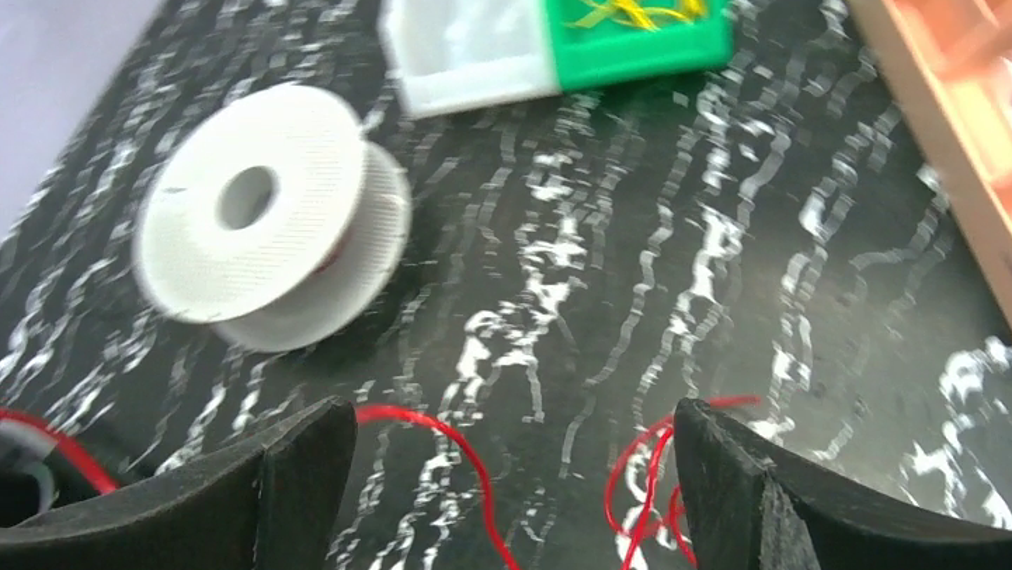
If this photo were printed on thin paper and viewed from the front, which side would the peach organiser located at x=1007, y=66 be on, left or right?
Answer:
right
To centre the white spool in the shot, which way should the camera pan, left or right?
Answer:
left
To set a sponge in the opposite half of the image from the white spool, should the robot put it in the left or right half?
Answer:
right
